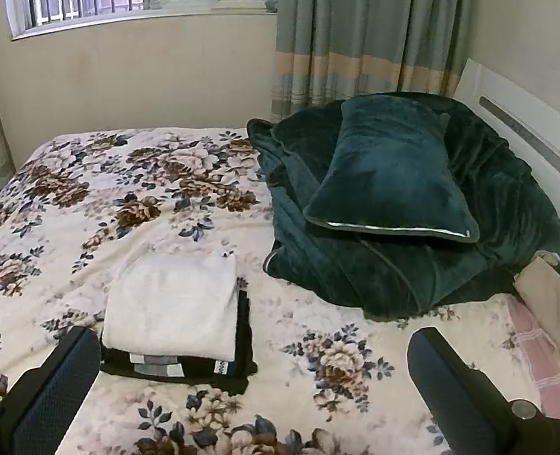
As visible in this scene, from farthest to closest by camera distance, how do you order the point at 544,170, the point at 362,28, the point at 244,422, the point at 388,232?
the point at 362,28, the point at 544,170, the point at 388,232, the point at 244,422

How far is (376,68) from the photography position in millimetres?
1443

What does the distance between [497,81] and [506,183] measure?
1.954 feet

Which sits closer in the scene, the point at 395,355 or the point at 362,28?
the point at 395,355

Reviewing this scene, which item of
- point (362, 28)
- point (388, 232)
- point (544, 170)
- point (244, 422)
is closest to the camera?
point (244, 422)

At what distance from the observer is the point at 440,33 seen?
51.28 inches

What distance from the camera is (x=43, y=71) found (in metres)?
1.39

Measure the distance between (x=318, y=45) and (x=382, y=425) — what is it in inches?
51.93

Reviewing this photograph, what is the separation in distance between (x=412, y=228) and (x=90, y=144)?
4.051 feet

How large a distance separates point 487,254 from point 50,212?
1.22m

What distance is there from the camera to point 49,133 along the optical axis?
1595mm

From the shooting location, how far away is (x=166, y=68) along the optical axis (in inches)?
57.60

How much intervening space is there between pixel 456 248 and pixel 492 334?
0.25 meters

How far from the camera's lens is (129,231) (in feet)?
3.03

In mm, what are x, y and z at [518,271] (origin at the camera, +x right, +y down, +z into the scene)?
(623, 116, 810)

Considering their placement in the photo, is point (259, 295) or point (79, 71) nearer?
point (259, 295)

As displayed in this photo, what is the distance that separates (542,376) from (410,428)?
39.8 cm

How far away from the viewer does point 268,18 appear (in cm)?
136.1

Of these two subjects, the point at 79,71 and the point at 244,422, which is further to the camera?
the point at 79,71

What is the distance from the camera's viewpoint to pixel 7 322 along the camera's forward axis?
65.0cm

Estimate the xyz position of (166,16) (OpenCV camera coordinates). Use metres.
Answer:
(-0.465, -0.895, 1.322)

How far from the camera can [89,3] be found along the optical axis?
1.40 meters

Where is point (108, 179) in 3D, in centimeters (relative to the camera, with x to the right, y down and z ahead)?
(-56.6, -15.8, 111.9)
